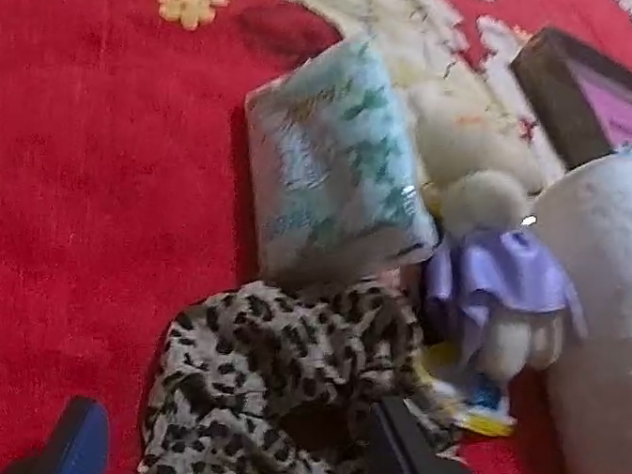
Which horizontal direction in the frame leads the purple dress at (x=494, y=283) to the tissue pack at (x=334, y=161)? left
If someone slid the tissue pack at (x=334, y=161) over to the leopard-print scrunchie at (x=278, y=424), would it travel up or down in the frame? down
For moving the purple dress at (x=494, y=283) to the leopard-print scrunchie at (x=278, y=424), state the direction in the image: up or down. down
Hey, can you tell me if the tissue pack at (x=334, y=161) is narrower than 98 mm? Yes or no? yes
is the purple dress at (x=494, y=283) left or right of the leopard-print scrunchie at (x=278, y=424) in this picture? right
